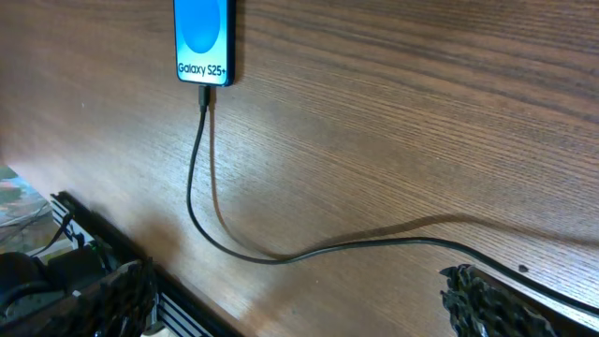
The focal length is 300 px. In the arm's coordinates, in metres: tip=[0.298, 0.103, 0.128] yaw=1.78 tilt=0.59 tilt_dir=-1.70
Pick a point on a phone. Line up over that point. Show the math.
Phone: at (204, 17)
Spot straight below the gripper: (405, 178)
Gap right in the image ≈ -0.182 m
Gap up in the image ≈ 0.121 m
Image right, in the arm's axes = (cos(yaw), sin(yaw)) = (cos(1.78), sin(1.78)) = (-0.208, 0.978)
Image up, in the arm's axes = (-sin(yaw), cos(yaw)) = (-0.978, -0.208)
Move = gap right × image right + gap up × image up = -0.182 × (-0.208, 0.978) + 0.121 × (-0.978, -0.208) = (-0.080, -0.203) m
New position = tip + move = (0.298, 0.103) + (-0.080, -0.203) = (0.218, -0.100) m
Length of the move = √((-0.080)² + (-0.203)²) = 0.218 m
Lined up before moving (within 0.02 m)? 0.218 ≥ 0.02, so no
